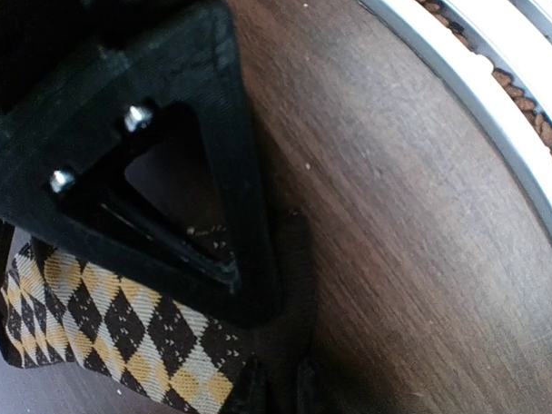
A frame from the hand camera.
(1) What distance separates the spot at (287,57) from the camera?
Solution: 0.100 meters
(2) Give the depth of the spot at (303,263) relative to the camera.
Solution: 0.094 meters
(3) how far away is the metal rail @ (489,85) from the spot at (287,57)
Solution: 0.069 meters
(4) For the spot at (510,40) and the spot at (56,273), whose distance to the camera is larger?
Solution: The spot at (56,273)
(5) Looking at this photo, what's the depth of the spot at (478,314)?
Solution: 0.075 meters
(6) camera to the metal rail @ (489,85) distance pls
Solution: 0.074 meters
